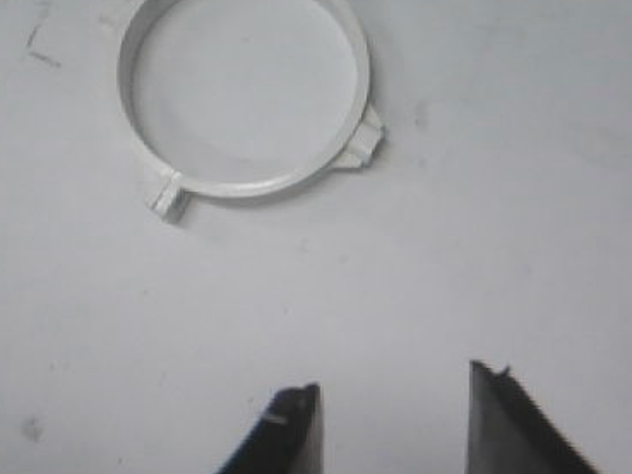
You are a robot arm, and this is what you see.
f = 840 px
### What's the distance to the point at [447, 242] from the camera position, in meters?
0.39 meters.

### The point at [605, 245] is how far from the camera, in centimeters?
38 centimeters.

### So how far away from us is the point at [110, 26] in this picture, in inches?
16 inches.

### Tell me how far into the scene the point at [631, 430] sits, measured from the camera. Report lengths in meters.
0.37 meters.

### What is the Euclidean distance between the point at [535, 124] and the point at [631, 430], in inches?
6 inches.

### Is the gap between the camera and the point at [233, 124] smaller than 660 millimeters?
Yes.

